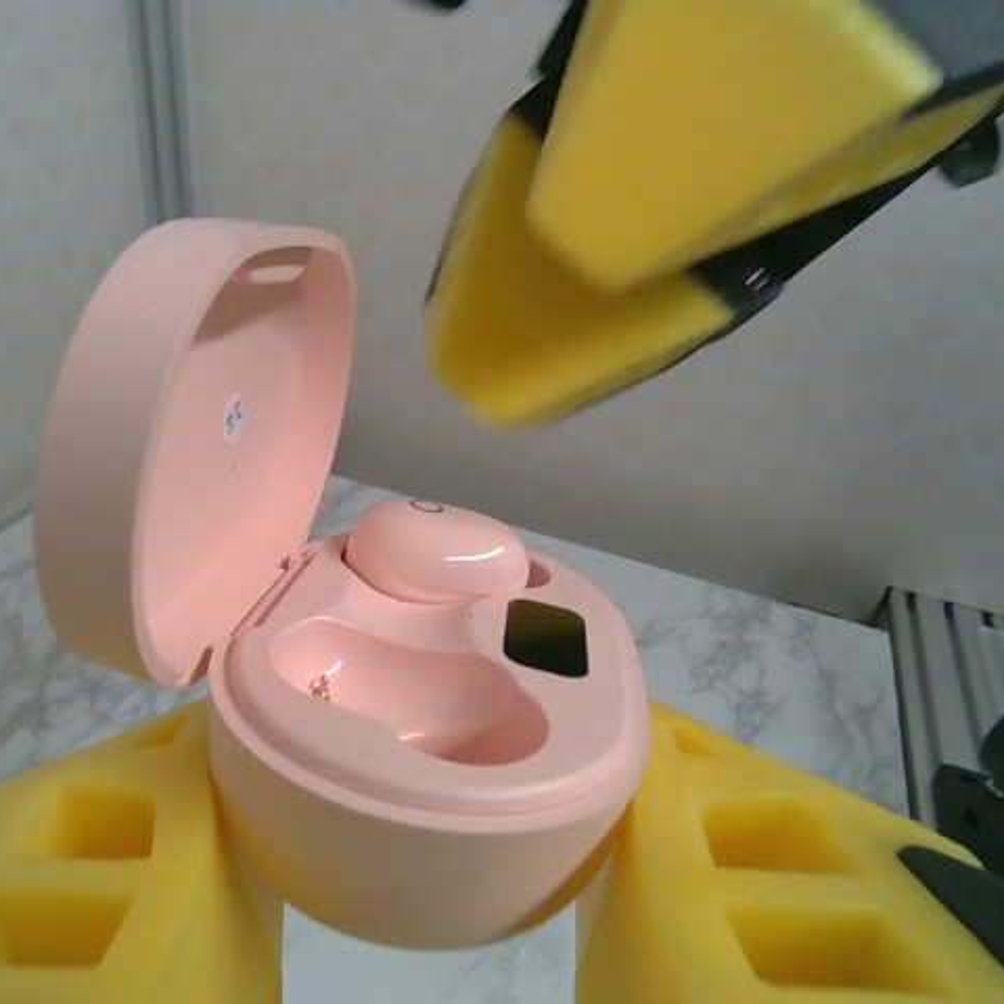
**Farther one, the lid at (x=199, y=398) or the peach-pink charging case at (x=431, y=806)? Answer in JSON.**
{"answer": "lid"}

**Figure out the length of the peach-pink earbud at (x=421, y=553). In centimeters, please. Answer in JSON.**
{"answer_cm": 2.1}

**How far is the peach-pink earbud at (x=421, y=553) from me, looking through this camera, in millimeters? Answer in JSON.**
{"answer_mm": 88}

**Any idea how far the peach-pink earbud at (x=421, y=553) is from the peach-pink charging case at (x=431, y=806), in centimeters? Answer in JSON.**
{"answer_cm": 3.5}

